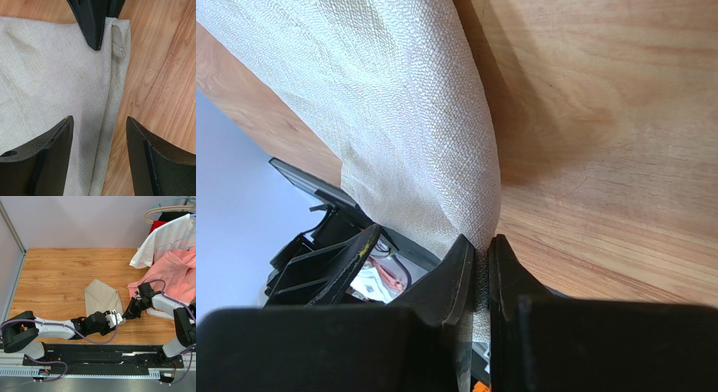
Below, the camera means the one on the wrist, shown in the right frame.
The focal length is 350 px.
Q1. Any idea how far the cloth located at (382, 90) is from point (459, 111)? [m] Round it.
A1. About 0.07 m.

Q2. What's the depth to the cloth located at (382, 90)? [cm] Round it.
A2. About 17 cm.

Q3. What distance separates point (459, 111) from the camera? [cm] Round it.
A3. About 12 cm.

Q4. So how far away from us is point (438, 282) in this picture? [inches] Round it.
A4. About 3 in.

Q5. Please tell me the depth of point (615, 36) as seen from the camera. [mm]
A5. About 83 mm.

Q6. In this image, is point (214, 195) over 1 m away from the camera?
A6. No.

